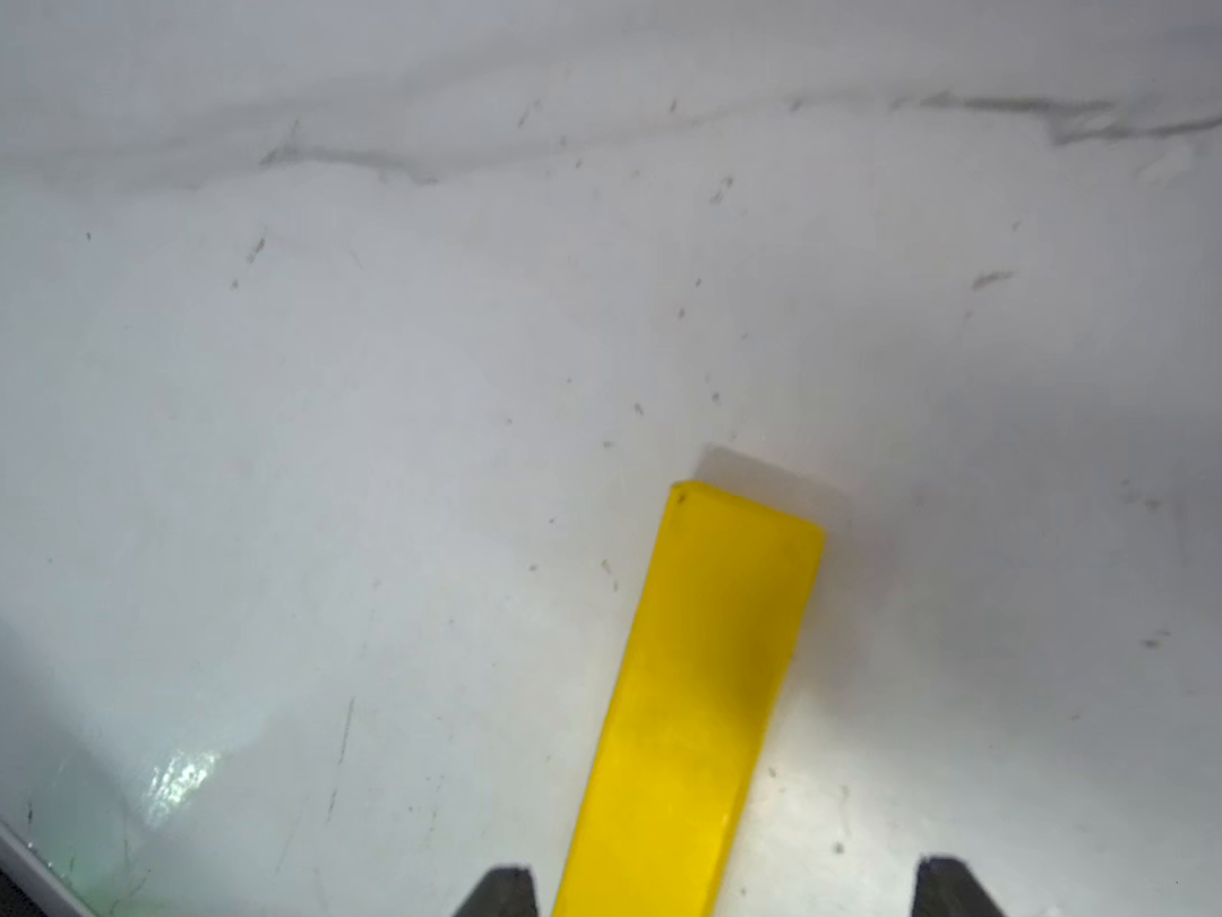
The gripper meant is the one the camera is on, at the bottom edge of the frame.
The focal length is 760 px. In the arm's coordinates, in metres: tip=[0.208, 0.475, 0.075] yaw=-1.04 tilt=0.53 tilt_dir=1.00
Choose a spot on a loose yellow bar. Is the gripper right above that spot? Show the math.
Loose yellow bar: at (691, 736)
Going straight down, the gripper lands at: (803, 742)
Error right in the picture ≈ -0.020 m
Error up in the picture ≈ 0.004 m
Picture right, in the arm's axes = (cos(yaw), sin(yaw)) = (cos(-1.04), sin(-1.04)) = (0.506, -0.862)
Picture up, in the arm's axes = (-sin(yaw), cos(yaw)) = (0.862, 0.506)
Move = error right · picture right + error up · picture up = -0.020 · (0.506, -0.862) + 0.004 · (0.862, 0.506) = (-0.007, 0.019) m
Target = tip + move = (0.208, 0.475) + (-0.007, 0.019) = (0.201, 0.494) m
Length of the move = √((-0.007)² + 0.019²) = 0.02025 m
Lined up (within 0.02 m)? 0.02025 ≥ 0.02, so no
